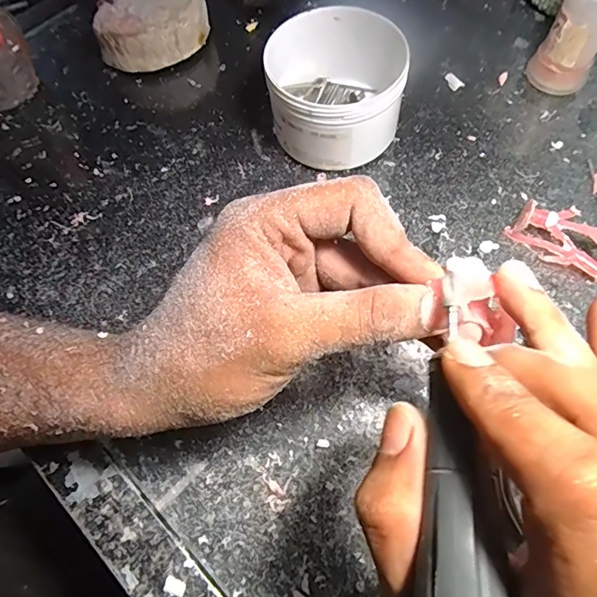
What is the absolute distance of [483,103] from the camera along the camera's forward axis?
346mm

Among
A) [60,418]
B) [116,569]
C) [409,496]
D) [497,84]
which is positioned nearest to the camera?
[409,496]

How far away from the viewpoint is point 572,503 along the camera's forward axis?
3.63 inches

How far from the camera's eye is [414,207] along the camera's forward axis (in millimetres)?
310

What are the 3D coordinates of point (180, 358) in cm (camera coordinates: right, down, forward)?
(-4.3, 2.2, 16.7)

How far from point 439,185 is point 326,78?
4.81 inches

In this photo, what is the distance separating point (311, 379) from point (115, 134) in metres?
0.25

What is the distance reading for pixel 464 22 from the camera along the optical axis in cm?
38.7

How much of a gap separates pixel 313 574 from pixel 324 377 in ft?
0.32

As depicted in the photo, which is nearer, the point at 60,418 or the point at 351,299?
the point at 351,299

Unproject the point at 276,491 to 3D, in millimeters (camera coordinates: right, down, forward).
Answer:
(-11, 101, 240)

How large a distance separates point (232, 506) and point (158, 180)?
22.6 cm

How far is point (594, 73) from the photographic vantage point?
0.35 m

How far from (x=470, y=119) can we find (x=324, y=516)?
0.957 feet

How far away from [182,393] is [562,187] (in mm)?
286

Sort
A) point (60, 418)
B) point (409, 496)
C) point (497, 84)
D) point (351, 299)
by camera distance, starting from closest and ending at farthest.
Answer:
point (409, 496)
point (351, 299)
point (60, 418)
point (497, 84)

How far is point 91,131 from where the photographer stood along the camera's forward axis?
1.176 feet

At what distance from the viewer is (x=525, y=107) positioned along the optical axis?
1.122 ft

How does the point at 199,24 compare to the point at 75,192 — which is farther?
the point at 199,24

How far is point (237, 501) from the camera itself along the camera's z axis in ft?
0.79

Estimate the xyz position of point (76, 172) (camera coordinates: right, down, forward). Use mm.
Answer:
(-165, -93, 341)

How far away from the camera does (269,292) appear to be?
0.17 meters

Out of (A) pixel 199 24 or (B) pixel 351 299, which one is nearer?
(B) pixel 351 299
